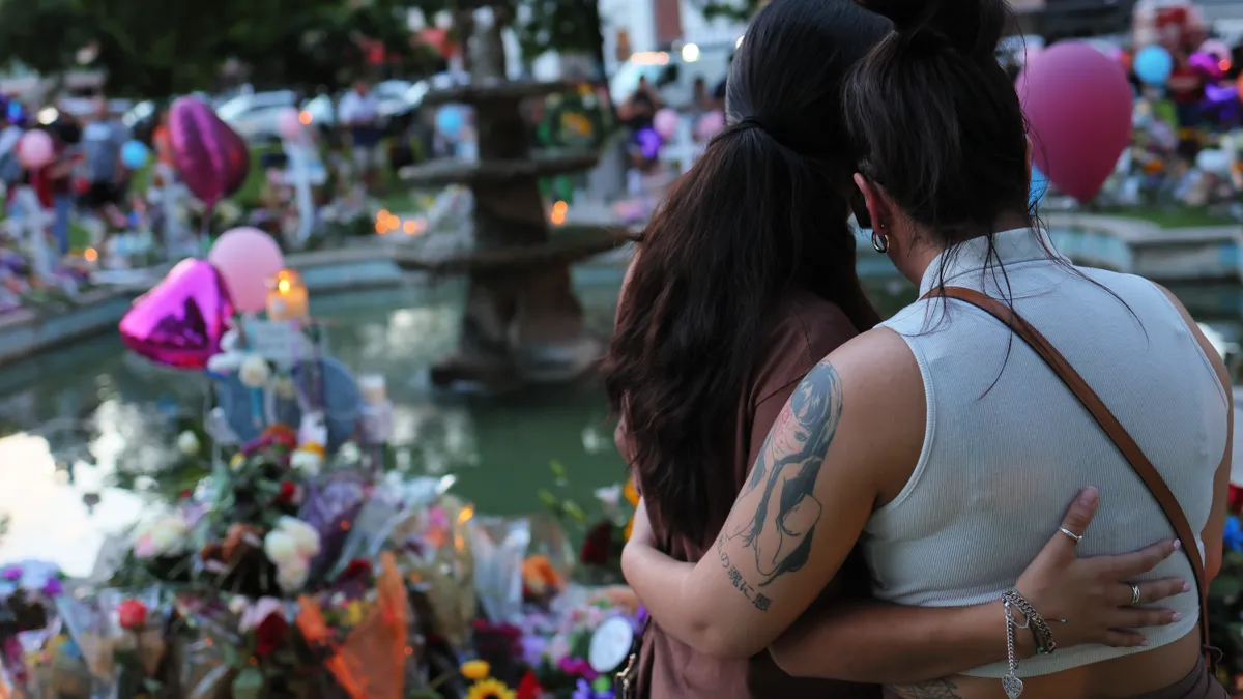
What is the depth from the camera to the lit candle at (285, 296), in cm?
430.9
